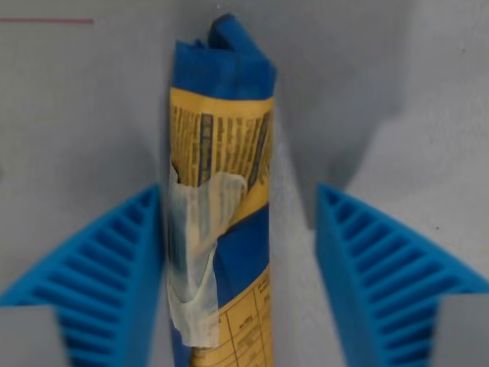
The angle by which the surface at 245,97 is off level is 7 deg.
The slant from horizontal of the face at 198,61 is 52 deg.
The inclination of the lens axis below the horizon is 66 deg.
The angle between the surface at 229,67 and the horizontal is 30 deg.
